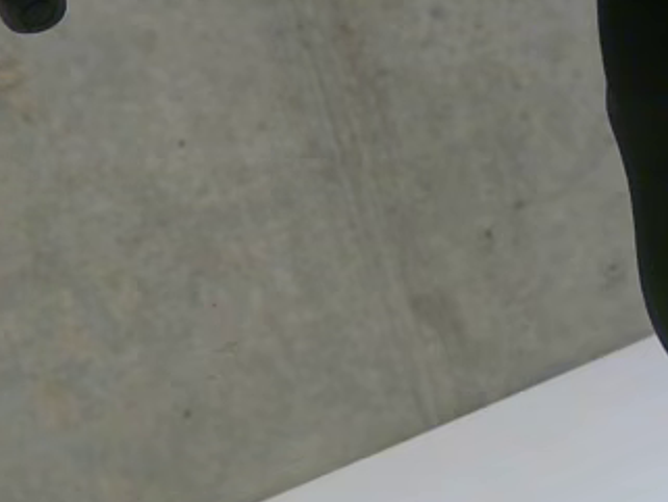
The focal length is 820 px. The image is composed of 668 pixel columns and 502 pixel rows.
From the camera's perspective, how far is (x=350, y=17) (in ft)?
2.275

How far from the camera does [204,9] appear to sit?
2.159ft

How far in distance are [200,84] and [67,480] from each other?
0.348m

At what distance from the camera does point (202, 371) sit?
27.17 inches

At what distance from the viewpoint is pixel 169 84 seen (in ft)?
2.153

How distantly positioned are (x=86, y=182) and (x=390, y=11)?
0.293 m

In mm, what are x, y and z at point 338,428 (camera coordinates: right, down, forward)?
(3, 158, 731)

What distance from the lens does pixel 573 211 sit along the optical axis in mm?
775

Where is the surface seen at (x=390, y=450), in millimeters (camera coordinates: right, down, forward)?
(49, 179, 735)

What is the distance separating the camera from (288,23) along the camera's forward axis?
2.227 feet

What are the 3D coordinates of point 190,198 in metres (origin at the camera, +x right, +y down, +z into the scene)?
(-0.119, -0.043, 0.671)

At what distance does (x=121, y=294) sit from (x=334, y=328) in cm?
18.6

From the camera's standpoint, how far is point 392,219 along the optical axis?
2.377 feet

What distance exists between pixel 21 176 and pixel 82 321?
0.127m

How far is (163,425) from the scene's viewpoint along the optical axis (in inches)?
26.96

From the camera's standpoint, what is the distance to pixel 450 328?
75.2cm

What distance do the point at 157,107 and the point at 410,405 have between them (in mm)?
346

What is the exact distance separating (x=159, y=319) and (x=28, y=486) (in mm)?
176
